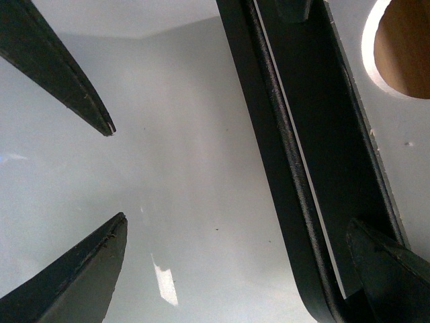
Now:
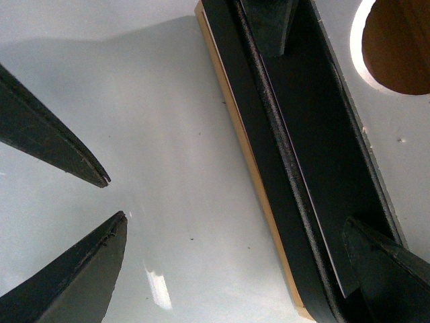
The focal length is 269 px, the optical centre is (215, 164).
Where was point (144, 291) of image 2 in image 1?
[154, 284]
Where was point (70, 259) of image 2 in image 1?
on the gripper
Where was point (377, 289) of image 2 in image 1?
on the gripper
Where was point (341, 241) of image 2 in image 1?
on the gripper
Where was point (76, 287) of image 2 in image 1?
on the gripper
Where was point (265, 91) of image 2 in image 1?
moved
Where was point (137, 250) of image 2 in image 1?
[147, 244]
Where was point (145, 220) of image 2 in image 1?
[155, 214]
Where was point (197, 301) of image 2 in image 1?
[206, 296]
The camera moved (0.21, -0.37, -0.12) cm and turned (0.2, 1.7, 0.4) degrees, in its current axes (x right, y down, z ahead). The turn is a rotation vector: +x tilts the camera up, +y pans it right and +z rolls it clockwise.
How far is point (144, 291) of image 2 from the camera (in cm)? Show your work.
Match in image 1: (154, 284)
Lens distortion: small
Without the rotation = (154, 284) rotated by (-0.2, -1.7, -0.4) degrees = (146, 286)
Parallax in y = 286 - 291 = -5 px, too small to triangulate
Depth by eye ≈ 20.4 cm
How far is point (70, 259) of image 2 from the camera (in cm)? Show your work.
Match in image 1: it moves with the camera, so can't triangulate
Depth by eye ≈ 7.3 cm
